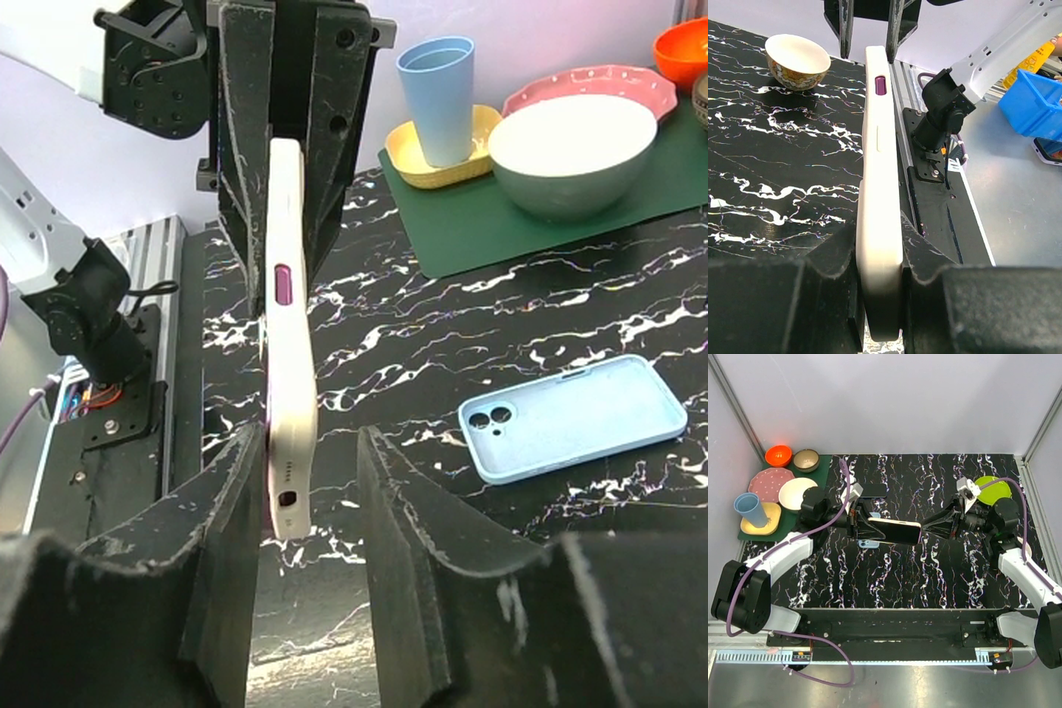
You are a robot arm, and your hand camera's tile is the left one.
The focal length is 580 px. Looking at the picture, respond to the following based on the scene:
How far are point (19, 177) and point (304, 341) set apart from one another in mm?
421

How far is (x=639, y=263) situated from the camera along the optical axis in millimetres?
548

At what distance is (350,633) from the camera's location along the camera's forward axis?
377 millimetres

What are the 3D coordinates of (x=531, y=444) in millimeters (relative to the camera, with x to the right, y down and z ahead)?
(132, 68, 440)

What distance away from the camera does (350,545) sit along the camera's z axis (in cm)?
42.0

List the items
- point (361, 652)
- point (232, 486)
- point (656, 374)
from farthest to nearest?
point (656, 374), point (361, 652), point (232, 486)

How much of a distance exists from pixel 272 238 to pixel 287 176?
3.8 centimetres

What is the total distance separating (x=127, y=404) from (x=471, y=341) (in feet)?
1.114

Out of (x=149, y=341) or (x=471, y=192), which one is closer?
(x=149, y=341)

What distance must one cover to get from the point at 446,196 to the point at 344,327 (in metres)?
0.225

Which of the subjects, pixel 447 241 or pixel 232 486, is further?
pixel 447 241

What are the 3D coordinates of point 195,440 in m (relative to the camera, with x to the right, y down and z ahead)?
(-0.148, 0.080, 0.528)

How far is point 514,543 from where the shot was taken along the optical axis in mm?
76

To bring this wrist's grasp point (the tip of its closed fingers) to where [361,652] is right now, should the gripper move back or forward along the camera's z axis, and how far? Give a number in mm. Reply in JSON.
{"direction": "forward", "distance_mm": 221}

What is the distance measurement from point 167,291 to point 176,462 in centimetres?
25.2

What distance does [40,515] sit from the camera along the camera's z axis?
49.8 cm

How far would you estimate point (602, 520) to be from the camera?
0.393m

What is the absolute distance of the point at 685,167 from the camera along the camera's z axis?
24.61 inches

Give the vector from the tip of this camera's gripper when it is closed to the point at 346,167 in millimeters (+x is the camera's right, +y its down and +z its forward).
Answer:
(7, -107, 119)

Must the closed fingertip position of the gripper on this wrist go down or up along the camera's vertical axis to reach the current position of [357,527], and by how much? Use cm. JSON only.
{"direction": "down", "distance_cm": 10.8}

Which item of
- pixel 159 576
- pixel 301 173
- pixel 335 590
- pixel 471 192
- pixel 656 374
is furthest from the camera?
pixel 471 192

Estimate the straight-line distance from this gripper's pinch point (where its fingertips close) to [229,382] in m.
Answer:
0.433

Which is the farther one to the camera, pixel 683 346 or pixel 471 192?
pixel 471 192

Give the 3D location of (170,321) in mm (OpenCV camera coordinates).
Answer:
(-213, -39, 658)

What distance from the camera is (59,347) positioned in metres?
0.532

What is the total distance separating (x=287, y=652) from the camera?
37.7 cm
